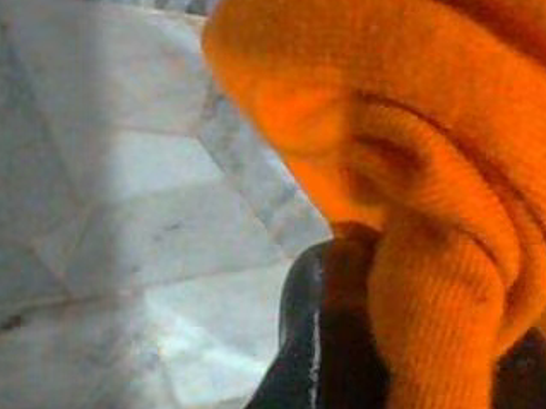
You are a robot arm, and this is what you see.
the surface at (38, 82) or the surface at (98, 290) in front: The surface at (98, 290).
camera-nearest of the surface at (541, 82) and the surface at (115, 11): The surface at (541, 82).
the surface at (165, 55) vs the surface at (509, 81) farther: The surface at (165, 55).
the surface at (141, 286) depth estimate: 0.827 metres.
